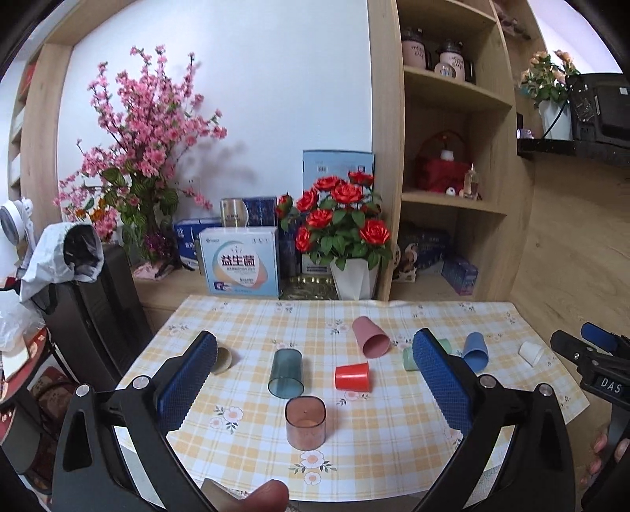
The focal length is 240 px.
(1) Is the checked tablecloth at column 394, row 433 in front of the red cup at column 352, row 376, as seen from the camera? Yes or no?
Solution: Yes
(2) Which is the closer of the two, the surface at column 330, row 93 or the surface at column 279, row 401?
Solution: The surface at column 279, row 401
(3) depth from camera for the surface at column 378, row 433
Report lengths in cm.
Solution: About 34 centimetres
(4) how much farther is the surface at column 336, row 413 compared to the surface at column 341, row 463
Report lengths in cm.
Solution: About 10 centimetres
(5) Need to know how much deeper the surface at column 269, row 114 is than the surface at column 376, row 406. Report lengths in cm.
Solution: About 45 centimetres
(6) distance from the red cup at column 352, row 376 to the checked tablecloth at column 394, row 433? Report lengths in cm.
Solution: About 14 centimetres
